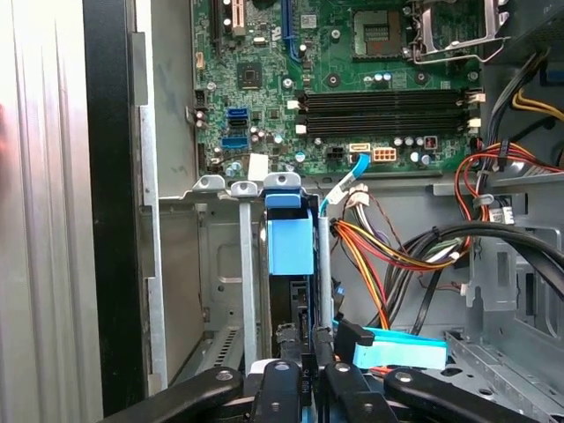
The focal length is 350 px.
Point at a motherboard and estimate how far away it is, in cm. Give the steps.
Location: (310, 84)
Edge pixels: (196, 88), (479, 88)
Apparent size = 479 - 196 = 283 px
Actual size: about 23.7 cm
Distance from the camera = focal length * actual size / apparent size = 350 * 23.7 / 283 = 29.3 cm
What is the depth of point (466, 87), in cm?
28.9
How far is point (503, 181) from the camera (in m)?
0.258
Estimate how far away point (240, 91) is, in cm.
30.1
